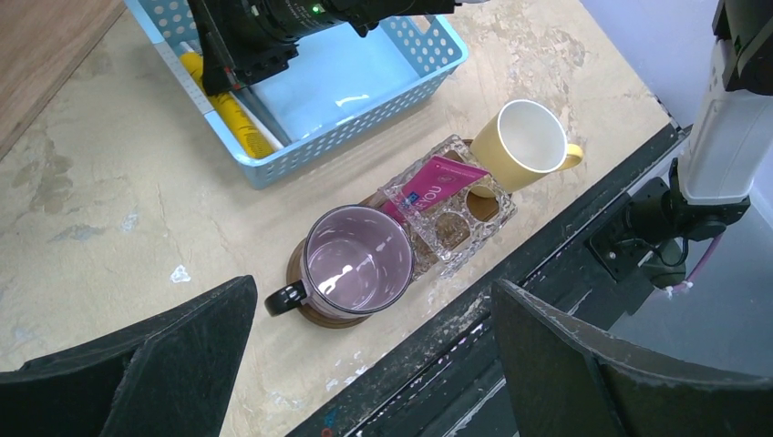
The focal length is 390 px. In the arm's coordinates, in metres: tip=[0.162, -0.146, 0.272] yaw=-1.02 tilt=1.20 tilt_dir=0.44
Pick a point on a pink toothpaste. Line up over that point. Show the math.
Pink toothpaste: pixel (444, 177)
Where the gripper would land: (305, 331)
Gap right in the picture ≈ 0.083 m
Gap up in the picture ≈ 0.106 m
Picture right, in the arm's axes = (cos(yaw), sin(yaw)) = (cos(-1.02), sin(-1.02)) = (0.523, -0.852)
Picture up, in the arm's axes = (-sin(yaw), cos(yaw)) = (0.852, 0.523)
Move = gap right × picture right + gap up × picture up = 0.083 × (0.523, -0.852) + 0.106 × (0.852, 0.523) = (0.134, -0.015) m
Goal = tip + move = (0.162, -0.146) + (0.134, -0.015) = (0.296, -0.161) m
Distance to move = √(0.134² + (-0.015)²) = 0.135 m
Lined up already (within 0.02 m)? 0.135 ≥ 0.02, so no
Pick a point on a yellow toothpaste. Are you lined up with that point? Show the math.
Yellow toothpaste: pixel (251, 138)
Where the gripper would land: (305, 331)
Gap right in the picture ≈ -0.071 m
Gap up in the picture ≈ 0.179 m
Picture right, in the arm's axes = (cos(yaw), sin(yaw)) = (cos(-1.02), sin(-1.02)) = (0.523, -0.852)
Picture up, in the arm's axes = (-sin(yaw), cos(yaw)) = (0.852, 0.523)
Move = gap right × picture right + gap up × picture up = -0.071 × (0.523, -0.852) + 0.179 × (0.852, 0.523) = (0.115, 0.154) m
Goal = tip + move = (0.162, -0.146) + (0.115, 0.154) = (0.277, 0.008) m
Distance to move = √(0.115² + 0.154²) = 0.192 m
Lined up (within 0.02 m)? 0.192 ≥ 0.02, so no
